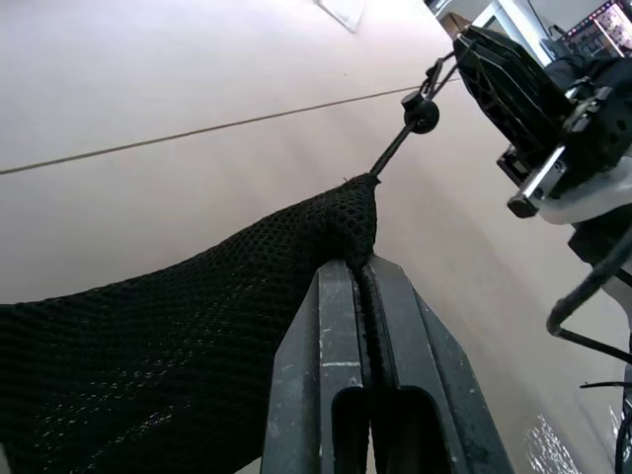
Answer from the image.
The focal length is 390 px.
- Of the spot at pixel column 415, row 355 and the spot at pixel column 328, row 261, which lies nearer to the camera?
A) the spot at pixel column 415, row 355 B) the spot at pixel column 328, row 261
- A
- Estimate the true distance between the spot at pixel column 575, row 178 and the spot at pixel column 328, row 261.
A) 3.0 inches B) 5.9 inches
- B
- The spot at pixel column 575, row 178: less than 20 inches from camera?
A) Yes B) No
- A
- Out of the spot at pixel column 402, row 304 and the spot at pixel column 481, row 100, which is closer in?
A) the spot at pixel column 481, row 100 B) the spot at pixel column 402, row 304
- B
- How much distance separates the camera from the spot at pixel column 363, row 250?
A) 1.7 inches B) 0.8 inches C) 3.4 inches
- C
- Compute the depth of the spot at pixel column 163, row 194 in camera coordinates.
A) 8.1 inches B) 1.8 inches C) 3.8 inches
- A
